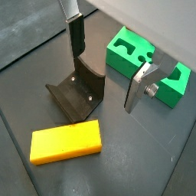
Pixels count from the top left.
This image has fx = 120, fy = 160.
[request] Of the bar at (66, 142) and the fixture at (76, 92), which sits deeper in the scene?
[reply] The fixture is farther.
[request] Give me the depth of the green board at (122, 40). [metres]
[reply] Maybe 0.388 metres.
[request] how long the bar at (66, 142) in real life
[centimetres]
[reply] I make the bar at (66, 142) about 15.0 centimetres.
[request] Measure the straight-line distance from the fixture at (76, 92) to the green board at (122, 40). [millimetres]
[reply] It's about 197 millimetres.
